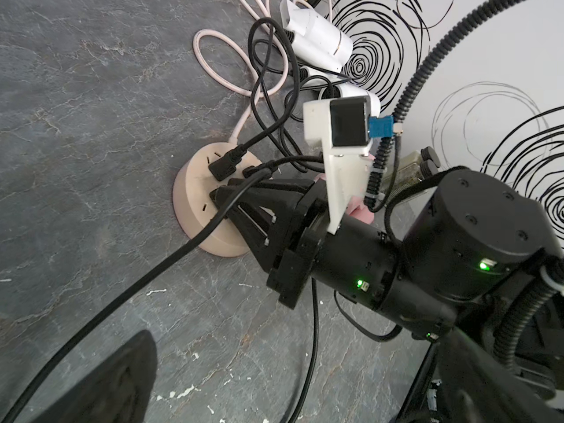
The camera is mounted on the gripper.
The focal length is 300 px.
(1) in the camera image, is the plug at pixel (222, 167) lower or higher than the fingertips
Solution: In the camera image, the plug at pixel (222, 167) appears higher than the fingertips.
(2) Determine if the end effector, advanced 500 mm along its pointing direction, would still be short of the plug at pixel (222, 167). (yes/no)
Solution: No
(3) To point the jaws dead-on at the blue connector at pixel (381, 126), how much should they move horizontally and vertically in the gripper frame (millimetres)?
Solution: You'd move 56 mm right and 22 mm up.
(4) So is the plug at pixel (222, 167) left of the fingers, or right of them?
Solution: I'm going with left.
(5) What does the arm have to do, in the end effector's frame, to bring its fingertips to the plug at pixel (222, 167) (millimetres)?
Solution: The gripper should go 74 mm left, 36 mm down and 194 mm forward.
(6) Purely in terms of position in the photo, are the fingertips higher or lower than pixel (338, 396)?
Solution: In the photo, the fingertips appear higher than pixel (338, 396).
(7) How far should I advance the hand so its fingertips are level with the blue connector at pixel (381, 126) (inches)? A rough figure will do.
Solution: The blue connector at pixel (381, 126): 5 in.
